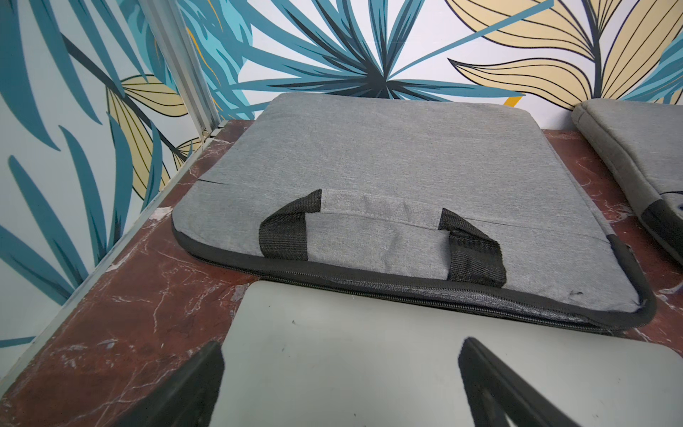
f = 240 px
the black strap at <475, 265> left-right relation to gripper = right
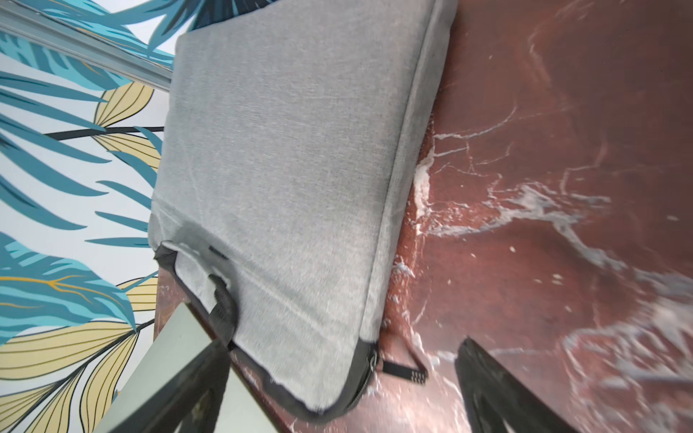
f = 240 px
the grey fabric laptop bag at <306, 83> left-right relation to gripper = left
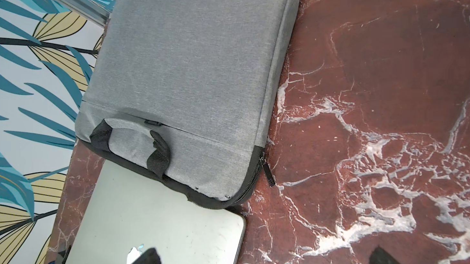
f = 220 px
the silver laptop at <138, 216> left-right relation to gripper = left
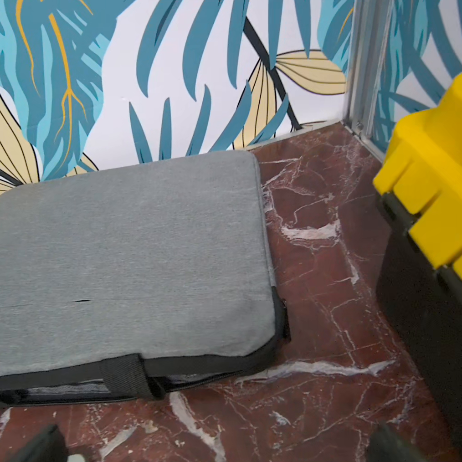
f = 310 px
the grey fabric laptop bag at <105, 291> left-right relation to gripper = left
